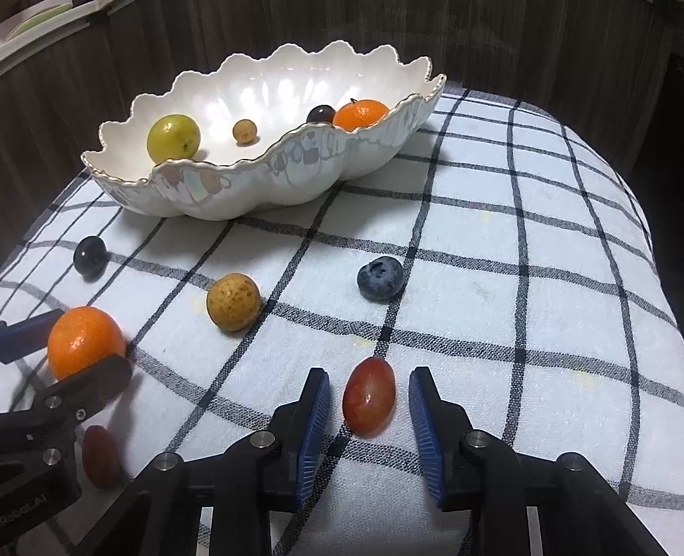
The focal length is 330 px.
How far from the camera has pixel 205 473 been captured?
6.5 centimetres

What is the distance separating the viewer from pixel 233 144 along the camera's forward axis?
27.2 centimetres

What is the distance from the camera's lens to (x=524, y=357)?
12.3 centimetres

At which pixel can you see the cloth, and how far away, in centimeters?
(524,348), 12.6 centimeters

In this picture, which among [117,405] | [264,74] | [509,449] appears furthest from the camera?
[264,74]

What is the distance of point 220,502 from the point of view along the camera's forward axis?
5.2 cm

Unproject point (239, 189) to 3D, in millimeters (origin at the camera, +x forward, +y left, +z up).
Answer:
(152, 51, 43)

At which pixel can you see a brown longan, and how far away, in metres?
(233, 303), 0.139 metres

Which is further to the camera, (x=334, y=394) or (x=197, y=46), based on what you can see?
(x=197, y=46)

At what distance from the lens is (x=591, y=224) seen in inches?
6.86

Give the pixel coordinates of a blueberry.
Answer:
(379, 276)

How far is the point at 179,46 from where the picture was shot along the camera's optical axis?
60.4cm

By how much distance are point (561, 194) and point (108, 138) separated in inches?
14.37

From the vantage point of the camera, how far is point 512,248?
16.8 cm

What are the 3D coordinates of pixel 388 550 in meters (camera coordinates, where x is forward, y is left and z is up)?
(0.081, -0.013, -0.091)

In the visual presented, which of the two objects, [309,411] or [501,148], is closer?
[309,411]

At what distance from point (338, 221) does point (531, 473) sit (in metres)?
0.167

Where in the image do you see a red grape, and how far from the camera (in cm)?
(369, 395), 11.1 cm

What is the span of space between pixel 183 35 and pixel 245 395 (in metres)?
0.868

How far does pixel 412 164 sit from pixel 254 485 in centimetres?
23.2

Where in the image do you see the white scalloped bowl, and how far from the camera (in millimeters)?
(236, 187), 150 millimeters

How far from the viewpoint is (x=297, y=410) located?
0.091 meters
